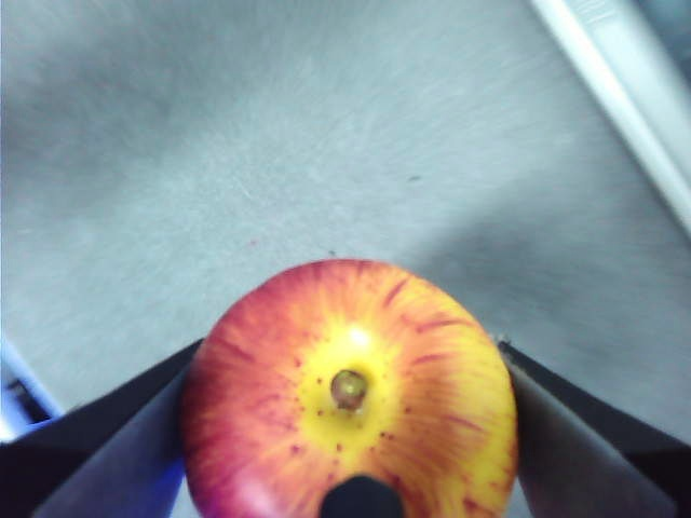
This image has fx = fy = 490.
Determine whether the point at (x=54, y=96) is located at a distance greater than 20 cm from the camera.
yes

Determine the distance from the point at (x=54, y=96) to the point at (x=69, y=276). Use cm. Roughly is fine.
approximately 11 cm

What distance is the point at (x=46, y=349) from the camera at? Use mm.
approximately 283 mm

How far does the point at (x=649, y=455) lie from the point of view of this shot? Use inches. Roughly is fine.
approximately 3 in

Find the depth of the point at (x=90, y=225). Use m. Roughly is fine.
approximately 0.29 m

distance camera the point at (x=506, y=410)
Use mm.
approximately 96 mm

